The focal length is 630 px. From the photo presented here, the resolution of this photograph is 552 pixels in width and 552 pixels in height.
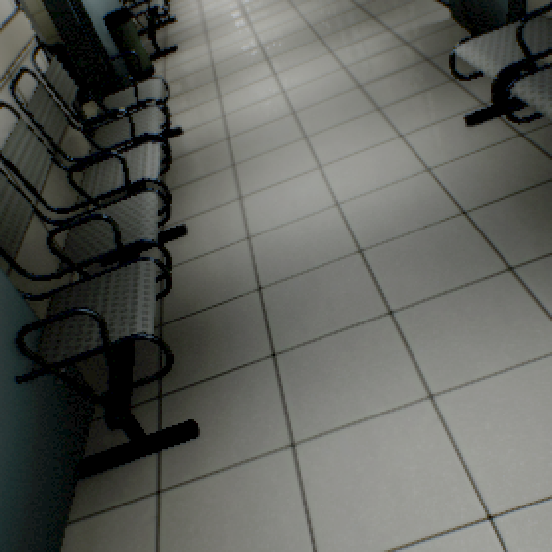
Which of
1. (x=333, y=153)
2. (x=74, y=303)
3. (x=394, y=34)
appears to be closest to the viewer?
(x=74, y=303)

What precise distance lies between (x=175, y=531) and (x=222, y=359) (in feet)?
2.66

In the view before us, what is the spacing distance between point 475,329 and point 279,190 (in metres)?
1.74

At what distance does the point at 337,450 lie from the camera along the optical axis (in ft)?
6.73

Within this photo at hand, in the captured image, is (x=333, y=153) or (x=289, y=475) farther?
(x=333, y=153)

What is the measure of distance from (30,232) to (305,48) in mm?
3437

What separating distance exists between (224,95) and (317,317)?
3340mm

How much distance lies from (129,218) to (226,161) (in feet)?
5.03

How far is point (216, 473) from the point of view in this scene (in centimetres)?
215

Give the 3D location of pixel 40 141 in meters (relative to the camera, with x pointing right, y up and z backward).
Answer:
(-1.29, 0.72, -3.61)

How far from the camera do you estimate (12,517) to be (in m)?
1.89

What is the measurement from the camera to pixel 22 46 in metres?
4.12

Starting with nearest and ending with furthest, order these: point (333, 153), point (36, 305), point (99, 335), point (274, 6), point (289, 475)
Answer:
1. point (289, 475)
2. point (99, 335)
3. point (36, 305)
4. point (333, 153)
5. point (274, 6)

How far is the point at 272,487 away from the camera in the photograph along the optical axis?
6.62 feet

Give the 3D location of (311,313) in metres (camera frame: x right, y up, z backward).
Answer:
(0.16, -0.17, -2.69)

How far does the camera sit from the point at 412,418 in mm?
2052

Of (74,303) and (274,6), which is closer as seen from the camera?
(74,303)

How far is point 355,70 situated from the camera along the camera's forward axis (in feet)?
16.1

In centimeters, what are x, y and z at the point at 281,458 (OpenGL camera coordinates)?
(2, -63, -210)

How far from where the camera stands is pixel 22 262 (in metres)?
3.02

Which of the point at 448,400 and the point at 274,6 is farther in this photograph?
the point at 274,6

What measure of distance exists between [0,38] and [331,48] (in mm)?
2735

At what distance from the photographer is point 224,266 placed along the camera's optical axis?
3.26 metres
